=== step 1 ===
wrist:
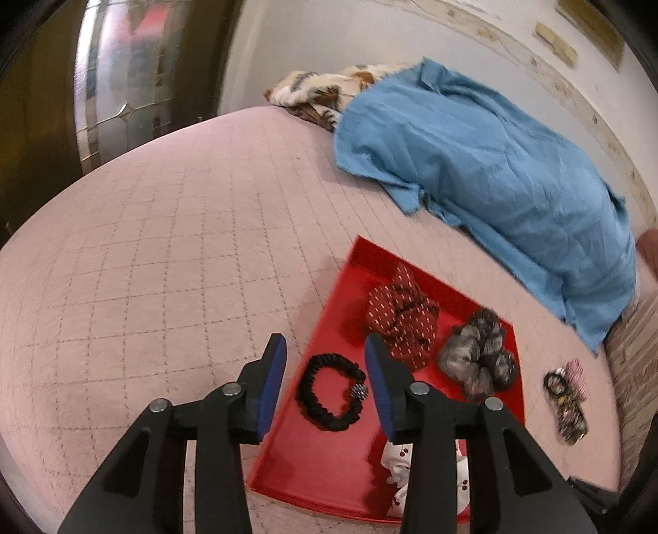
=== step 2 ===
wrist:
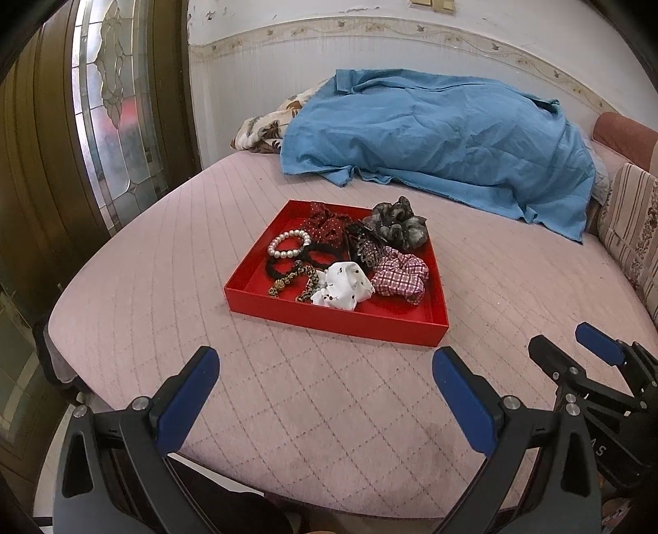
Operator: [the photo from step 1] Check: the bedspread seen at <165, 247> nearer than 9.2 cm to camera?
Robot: No.
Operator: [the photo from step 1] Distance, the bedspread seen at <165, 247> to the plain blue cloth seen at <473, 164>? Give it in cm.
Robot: 52.0
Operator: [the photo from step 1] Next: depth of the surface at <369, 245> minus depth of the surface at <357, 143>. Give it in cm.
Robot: -18.8
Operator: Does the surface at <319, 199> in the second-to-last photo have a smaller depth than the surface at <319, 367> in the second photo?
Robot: No.
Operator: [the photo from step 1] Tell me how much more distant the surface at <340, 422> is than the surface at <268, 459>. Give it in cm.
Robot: 2.6
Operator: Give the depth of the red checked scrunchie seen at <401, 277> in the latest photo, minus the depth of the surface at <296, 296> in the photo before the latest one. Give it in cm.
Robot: 5.2
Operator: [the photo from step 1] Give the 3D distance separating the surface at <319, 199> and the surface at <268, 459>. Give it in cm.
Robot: 31.5
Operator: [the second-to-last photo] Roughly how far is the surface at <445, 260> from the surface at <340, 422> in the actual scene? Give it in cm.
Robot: 29.8
